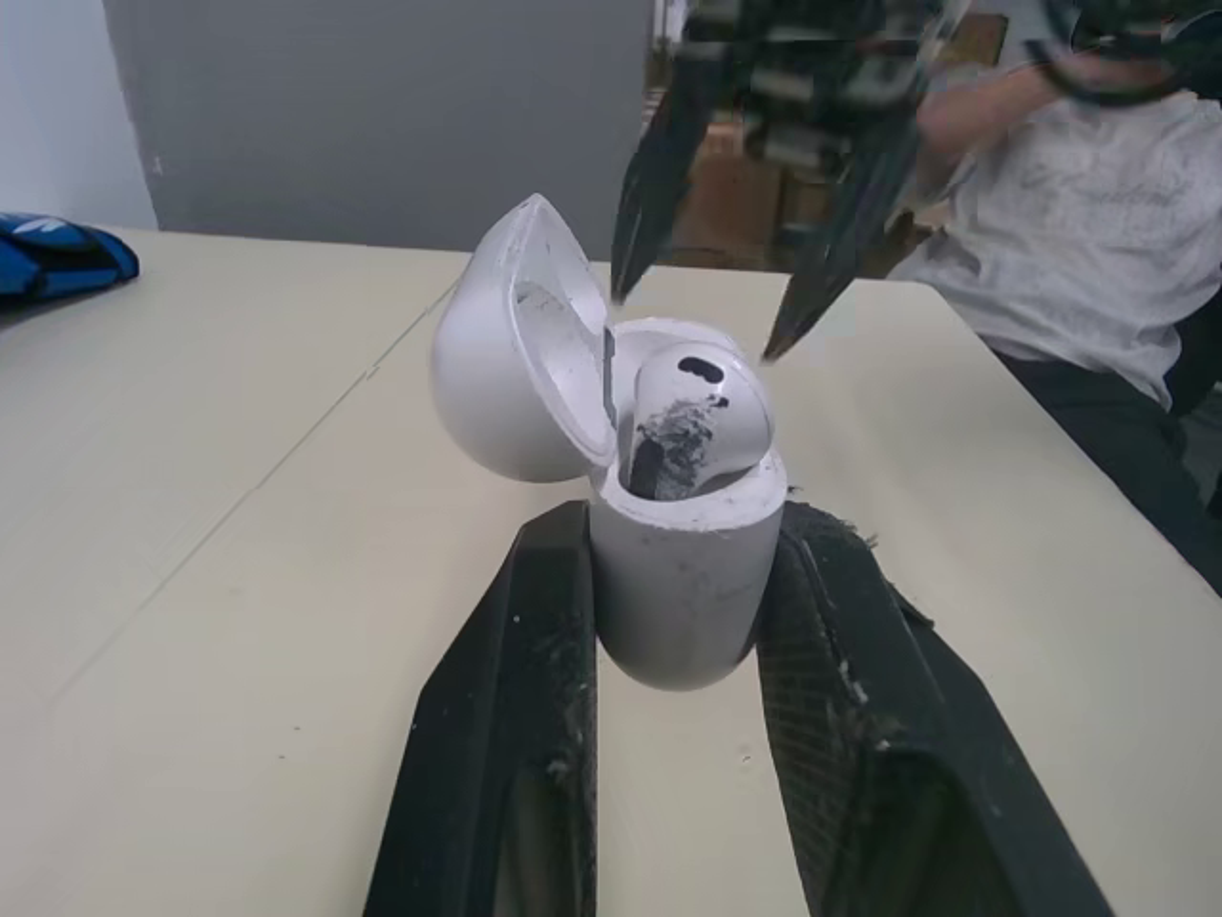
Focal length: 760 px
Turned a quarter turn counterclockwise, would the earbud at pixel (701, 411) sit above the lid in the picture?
Yes
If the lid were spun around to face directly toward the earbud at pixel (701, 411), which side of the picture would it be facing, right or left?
Right
